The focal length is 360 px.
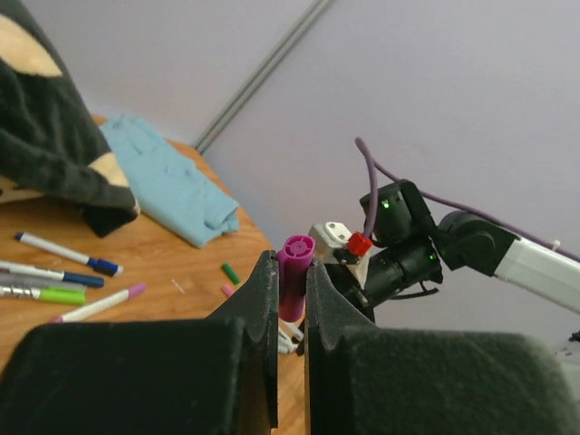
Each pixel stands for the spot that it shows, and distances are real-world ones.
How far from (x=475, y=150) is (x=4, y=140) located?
0.775 m

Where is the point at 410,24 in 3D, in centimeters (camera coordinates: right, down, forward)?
(26.4, -45.1, 80.3)

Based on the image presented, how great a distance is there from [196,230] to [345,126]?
0.461 m

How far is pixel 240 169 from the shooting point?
96.3 centimetres

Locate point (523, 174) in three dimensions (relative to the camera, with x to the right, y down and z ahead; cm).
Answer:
(46.1, -9.4, 70.9)

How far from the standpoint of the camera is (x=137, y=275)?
1.476ft

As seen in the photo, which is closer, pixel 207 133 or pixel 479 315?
pixel 479 315

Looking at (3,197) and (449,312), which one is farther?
(449,312)

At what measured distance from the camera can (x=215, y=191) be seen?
750 millimetres

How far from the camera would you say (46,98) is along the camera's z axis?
319 millimetres

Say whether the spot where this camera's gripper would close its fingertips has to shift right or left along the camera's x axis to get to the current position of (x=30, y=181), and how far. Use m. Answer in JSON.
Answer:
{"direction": "left", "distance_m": 0.232}

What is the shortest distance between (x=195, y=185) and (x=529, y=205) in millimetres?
666

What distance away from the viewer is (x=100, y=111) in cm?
70.6

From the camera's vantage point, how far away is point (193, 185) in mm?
685

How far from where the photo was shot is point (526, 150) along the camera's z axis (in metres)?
0.708

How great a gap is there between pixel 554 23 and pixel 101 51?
86.6 cm

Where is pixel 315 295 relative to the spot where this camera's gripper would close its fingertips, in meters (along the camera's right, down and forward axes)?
(0.006, 0.002, -0.051)

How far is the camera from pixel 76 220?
441mm

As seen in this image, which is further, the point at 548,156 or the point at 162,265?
the point at 548,156

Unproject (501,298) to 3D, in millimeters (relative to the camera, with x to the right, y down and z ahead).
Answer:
(427, 161, 727)

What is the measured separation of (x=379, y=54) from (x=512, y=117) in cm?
32.5

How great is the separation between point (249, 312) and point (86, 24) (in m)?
0.671

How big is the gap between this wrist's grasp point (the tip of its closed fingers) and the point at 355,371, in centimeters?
11.1

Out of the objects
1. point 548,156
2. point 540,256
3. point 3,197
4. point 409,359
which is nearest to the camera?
point 409,359

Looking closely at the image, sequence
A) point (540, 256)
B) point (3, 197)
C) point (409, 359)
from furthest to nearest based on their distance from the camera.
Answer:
point (540, 256) > point (3, 197) > point (409, 359)

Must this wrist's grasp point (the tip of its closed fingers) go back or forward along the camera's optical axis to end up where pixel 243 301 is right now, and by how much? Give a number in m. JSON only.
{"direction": "back", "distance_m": 0.056}

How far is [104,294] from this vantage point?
39.0cm
